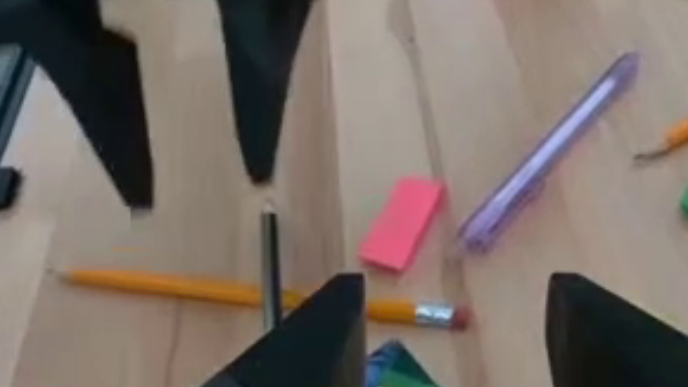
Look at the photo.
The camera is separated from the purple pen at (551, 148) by 0.325 meters.
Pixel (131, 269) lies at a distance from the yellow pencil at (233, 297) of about 0.056 meters.
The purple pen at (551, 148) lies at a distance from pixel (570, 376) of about 0.242 meters.
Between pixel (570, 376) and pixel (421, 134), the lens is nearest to pixel (570, 376).
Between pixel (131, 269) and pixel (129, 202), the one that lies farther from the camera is pixel (131, 269).
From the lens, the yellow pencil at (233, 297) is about 0.315 meters away.
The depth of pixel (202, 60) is 0.438 meters.
